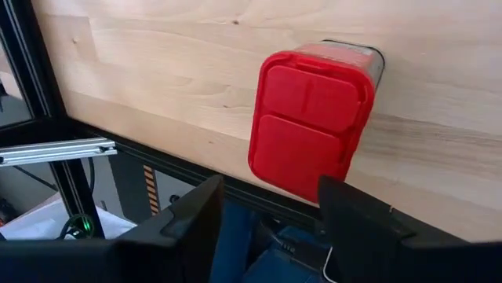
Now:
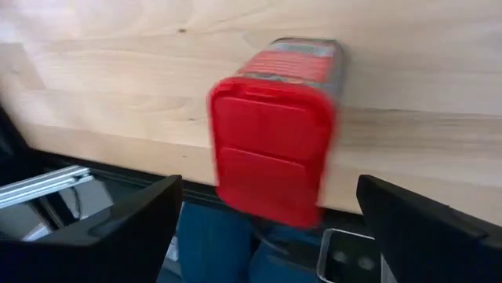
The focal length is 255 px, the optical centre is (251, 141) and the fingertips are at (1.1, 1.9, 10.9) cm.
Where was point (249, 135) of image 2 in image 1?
[291, 100]
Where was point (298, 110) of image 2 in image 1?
[344, 83]
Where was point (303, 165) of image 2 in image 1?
[338, 138]
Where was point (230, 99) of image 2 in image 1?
[282, 67]
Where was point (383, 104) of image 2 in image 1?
[407, 114]
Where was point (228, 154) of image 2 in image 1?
[268, 121]
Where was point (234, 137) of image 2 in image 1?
[277, 104]
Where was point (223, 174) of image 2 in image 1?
[258, 141]
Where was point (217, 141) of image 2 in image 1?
[260, 109]
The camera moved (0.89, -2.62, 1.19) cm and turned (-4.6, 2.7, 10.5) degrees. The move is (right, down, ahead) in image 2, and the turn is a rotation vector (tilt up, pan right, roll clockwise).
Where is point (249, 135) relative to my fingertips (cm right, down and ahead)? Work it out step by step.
Match in image 1: (291, 100)
Lens distortion: small
Corrected for the turn = (291, 100) rotated by (4.6, -2.7, -10.5) degrees = (269, 73)
Shift in y = 73 - 135 = -62 px
Pixels from centre = 73 - 141 = -68 px
Depth = (focal length × move down - pixels from centre × move ahead) / shift = (255 × (-2.62) - (-68) × 1.19) / (-62) = (-668.1 - (-80.92)) / (-62) = -587.18 / (-62) = 9.5 cm
Right of the camera = (x - centre x) × depth / focal length = (249 - 251) × 9.5 / 255 = -0.1 cm
Down from the camera = (y - centre y) × depth / focal length = (135 - 141) × 9.5 / 255 = -0.2 cm
Offset = (right, down, depth) - fingertips = (-0.1, -0.2, 9.5) - (1.1, 1.9, 10.9) = (-1.2, -2.1, -1.4) cm
Between the fingers? no
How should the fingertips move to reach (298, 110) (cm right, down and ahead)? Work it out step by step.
Match in image 1: (344, 83)
Lens distortion: small
Corrected for the turn = (344, 83) rotated by (4.6, -2.7, -10.5) degrees = (319, 47)
Shift in y = 47 - 110 = -63 px
Pixels from centre = 47 - 141 = -94 px
Depth = (focal length × move down - pixels from centre × move ahead) / shift = (255 × (-2.62) - (-94) × 1.19) / (-63) = (-668.1 - (-111.86)) / (-63) = -556.24 / (-63) = 8.8 cm
Right of the camera = (x - centre x) × depth / focal length = (298 - 251) × 8.8 / 255 = 1.6 cm
Down from the camera = (y - centre y) × depth / focal length = (110 - 141) × 8.8 / 255 = -1.1 cm
Offset = (right, down, depth) - fingertips = (1.6, -1.1, 8.8) - (1.1, 1.9, 10.9) = (0.5, -3.0, -2.1) cm
Between the fingers? no
